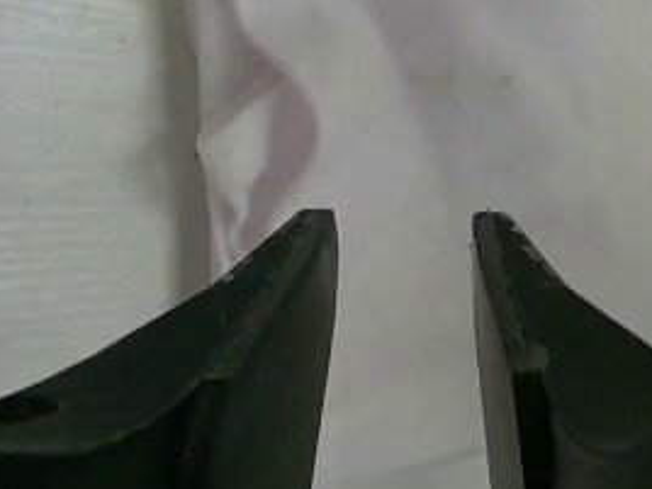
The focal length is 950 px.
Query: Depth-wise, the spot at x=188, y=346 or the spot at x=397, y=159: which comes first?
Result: The spot at x=188, y=346
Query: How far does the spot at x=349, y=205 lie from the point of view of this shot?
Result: 273 mm
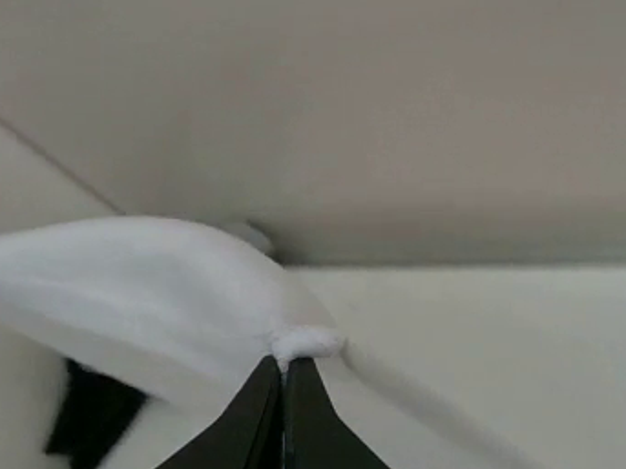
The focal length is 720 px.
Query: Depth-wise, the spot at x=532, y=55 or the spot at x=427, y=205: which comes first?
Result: The spot at x=532, y=55
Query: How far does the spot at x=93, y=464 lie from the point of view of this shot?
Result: 862 mm
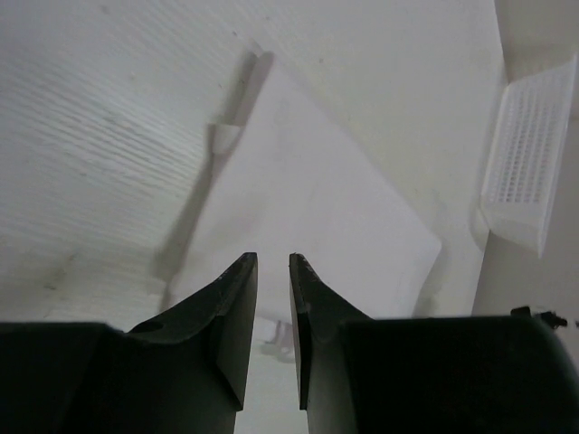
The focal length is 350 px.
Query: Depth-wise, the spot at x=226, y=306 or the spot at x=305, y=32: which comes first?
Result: The spot at x=226, y=306
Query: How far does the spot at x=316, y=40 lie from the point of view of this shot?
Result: 232 mm
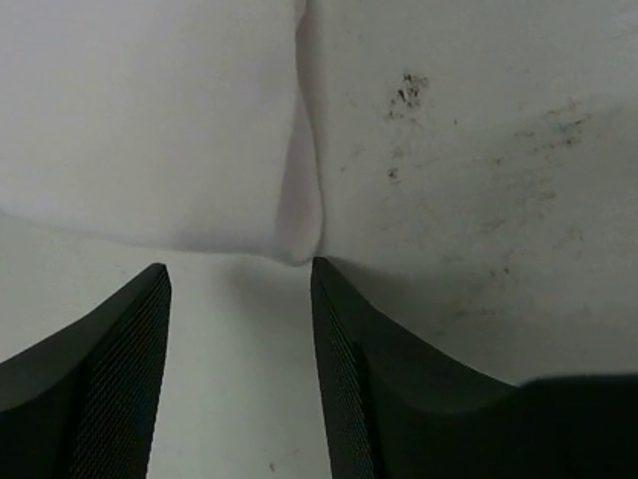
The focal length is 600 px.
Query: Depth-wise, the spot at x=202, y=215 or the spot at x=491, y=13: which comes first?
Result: The spot at x=491, y=13
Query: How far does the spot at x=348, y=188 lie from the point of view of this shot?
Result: 142 mm
